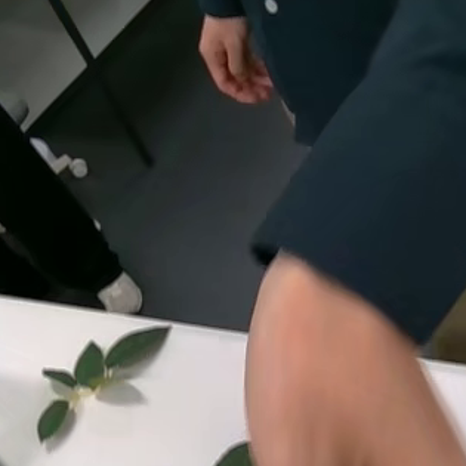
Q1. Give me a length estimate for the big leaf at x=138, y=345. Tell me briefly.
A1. Judging from the image, the big leaf at x=138, y=345 is about 0.07 m long.

